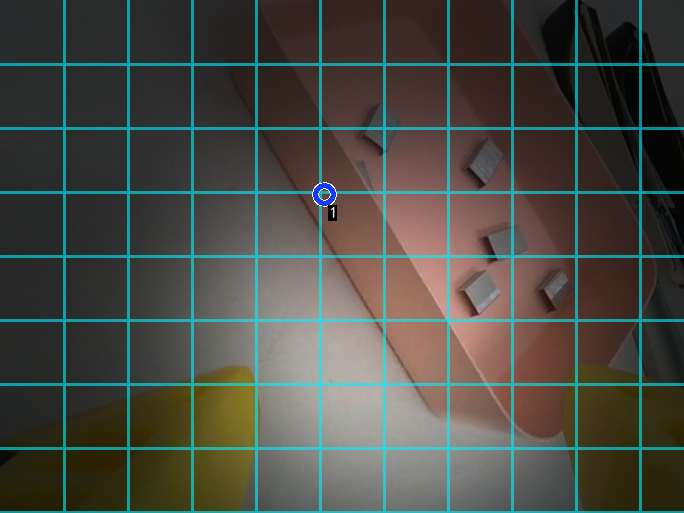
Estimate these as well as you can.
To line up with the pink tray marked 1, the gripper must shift left.
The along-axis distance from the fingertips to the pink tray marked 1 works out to 8.9 cm.
